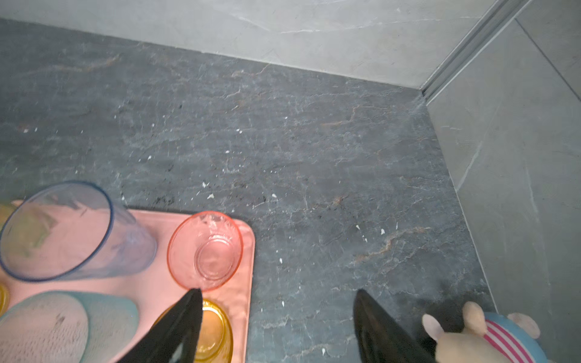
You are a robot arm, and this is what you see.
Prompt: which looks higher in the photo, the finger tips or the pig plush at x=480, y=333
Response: the finger tips

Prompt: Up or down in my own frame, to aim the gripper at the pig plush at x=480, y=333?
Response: down

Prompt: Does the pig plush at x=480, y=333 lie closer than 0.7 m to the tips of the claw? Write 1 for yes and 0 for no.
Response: 1

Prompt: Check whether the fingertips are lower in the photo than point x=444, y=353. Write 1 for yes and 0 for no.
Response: 0

